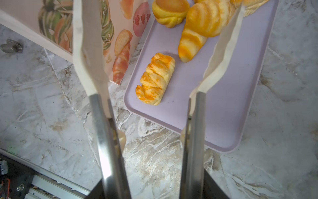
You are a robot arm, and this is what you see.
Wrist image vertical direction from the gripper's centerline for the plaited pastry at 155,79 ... up
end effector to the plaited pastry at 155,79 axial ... 16.1 centimeters
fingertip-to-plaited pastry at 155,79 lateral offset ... right by 0.1 centimeters
